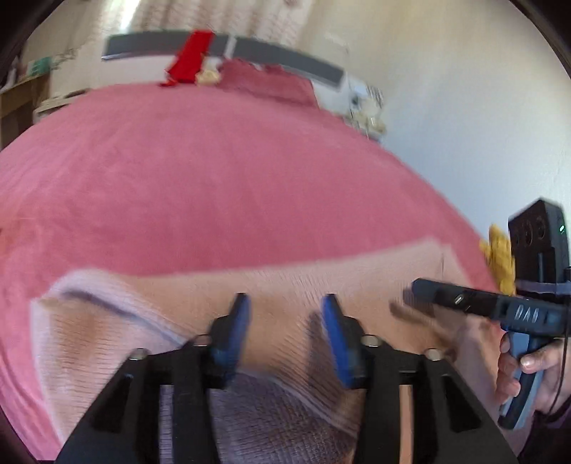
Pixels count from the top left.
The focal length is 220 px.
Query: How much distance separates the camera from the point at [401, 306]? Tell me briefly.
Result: I'd say 18.7 cm.
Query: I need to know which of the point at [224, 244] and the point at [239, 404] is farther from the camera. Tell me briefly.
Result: I think the point at [224, 244].
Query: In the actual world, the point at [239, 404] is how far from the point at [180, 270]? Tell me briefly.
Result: Somewhere around 11.5 cm.
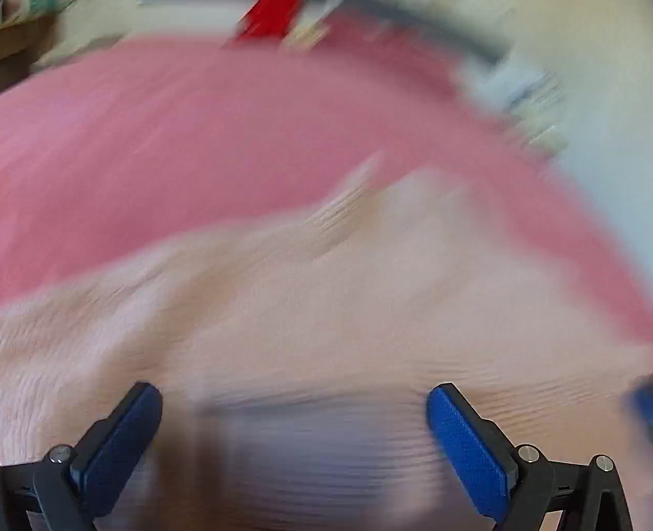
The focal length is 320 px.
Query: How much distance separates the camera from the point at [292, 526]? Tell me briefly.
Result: I'd say 7.5 cm.
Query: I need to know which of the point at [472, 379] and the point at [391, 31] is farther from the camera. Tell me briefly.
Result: I think the point at [391, 31].
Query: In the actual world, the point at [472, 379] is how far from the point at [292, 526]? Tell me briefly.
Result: Somewhere around 10.3 cm.
